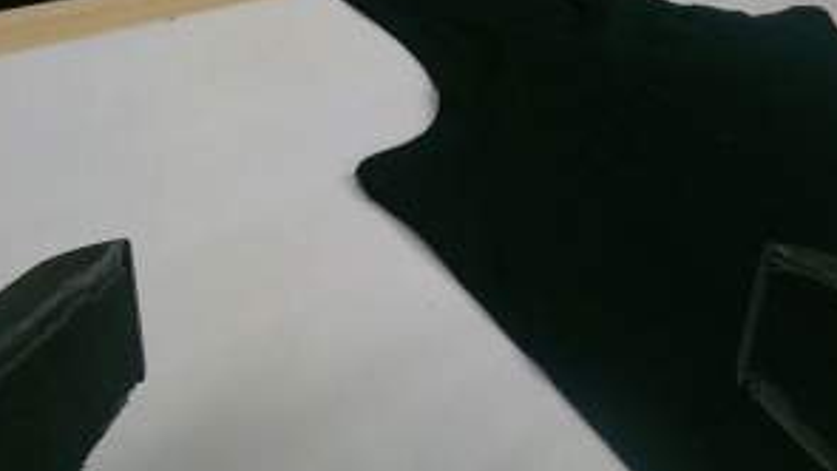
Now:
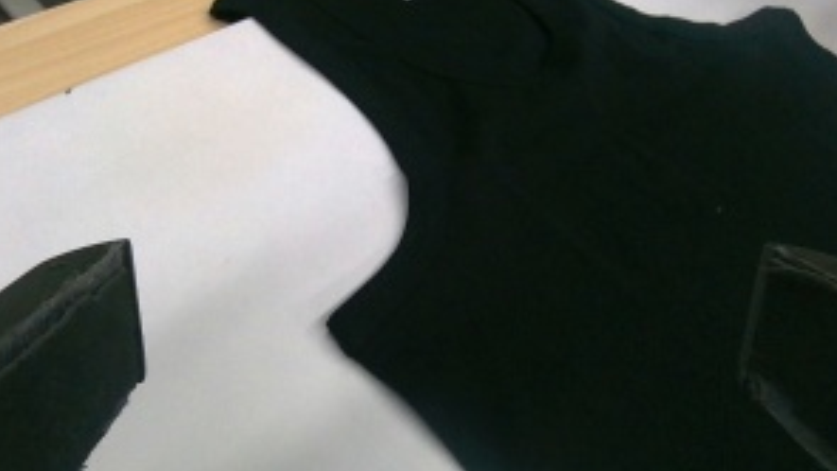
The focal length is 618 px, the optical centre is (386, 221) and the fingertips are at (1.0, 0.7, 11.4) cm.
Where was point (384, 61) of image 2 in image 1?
[433, 18]
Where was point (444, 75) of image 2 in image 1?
[483, 30]
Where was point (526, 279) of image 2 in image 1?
[535, 164]
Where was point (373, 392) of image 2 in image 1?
[388, 224]
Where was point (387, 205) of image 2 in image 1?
[420, 107]
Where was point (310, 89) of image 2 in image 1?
[367, 31]
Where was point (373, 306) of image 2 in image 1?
[395, 165]
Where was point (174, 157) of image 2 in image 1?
[247, 64]
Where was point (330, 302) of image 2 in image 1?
[359, 159]
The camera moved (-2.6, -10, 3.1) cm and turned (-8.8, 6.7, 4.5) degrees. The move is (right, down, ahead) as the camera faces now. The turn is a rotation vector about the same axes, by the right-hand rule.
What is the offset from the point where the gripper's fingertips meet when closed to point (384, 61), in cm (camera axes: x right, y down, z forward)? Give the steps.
Match in image 1: (433, 18)
Lens distortion: small
Without the rotation = (433, 18) rotated by (8.8, -6.7, -4.5) degrees = (340, -94)
Parallax in y = -94 − 61 = -155 px
Pixels from centre = -94 − 221 = -315 px
Depth = (focal length × move down − pixels from centre × move ahead) / parallax = (618 × (-10) − (-315) × 3.1) / (-155) = (-6180 − (-976.5)) / (-155) = -5203.5 / (-155) = 33.6 cm
Right of the camera = (x − centre x) × depth / focal length = (384 − 386) × 33.6 / 618 = -0.1 cm
Down from the camera = (y − centre y) × depth / focal length = (61 − 221) × 33.6 / 618 = -8.7 cm
From the fingertips = (right, down, depth) − fingertips = (-0.1, -8.7, 33.6) − (1.0, 0.7, 11.4) = (-1.1, -9.4, 22.2) cm
Would closing now pinch that exact spot? no
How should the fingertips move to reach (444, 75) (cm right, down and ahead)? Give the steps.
Match in image 1: (483, 30)
Lens distortion: small
Without the rotation = (483, 30) rotated by (8.8, -6.7, -4.5) degrees = (394, -82)
Parallax in y = -82 − 75 = -157 px
Pixels from centre = -82 − 221 = -303 px
Depth = (focal length × move down − pixels from centre × move ahead) / parallax = (618 × (-10) − (-303) × 3.1) / (-157) = (-6180 − (-939.3)) / (-157) = -5240.7 / (-157) = 33.4 cm
Right of the camera = (x − centre x) × depth / focal length = (444 − 386) × 33.4 / 618 = 3.1 cm
Down from the camera = (y − centre y) × depth / focal length = (75 − 221) × 33.4 / 618 = -7.9 cm
From the fingertips = (right, down, depth) − fingertips = (3.1, -7.9, 33.4) − (1.0, 0.7, 11.4) = (2.1, -8.6, 22.0) cm
Would closing now pinch that exact spot? no
